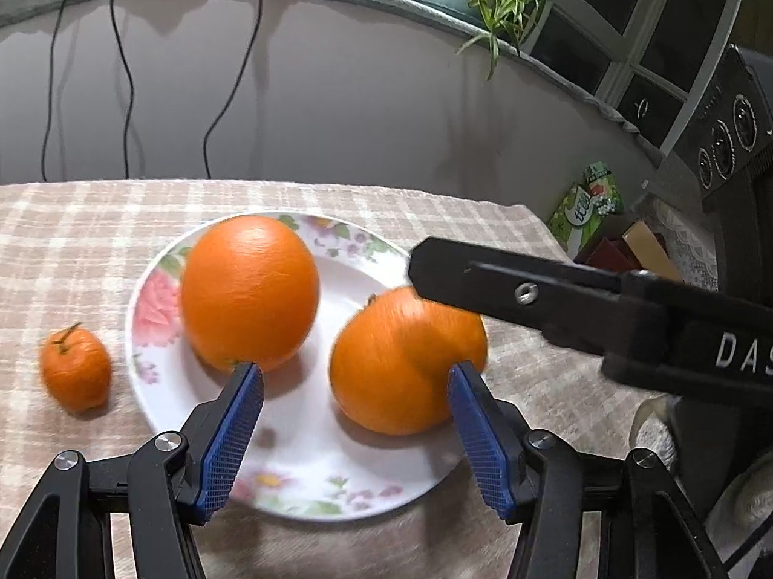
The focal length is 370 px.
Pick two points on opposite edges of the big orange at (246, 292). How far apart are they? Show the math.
True size ≈ 6.0 cm
Endpoints: (180, 291), (319, 295)
Apparent size = √((319 - 180)² + (295 - 291)²) = 139 px
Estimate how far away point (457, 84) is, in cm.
49.2
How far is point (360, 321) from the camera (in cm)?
15.3
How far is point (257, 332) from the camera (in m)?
0.14
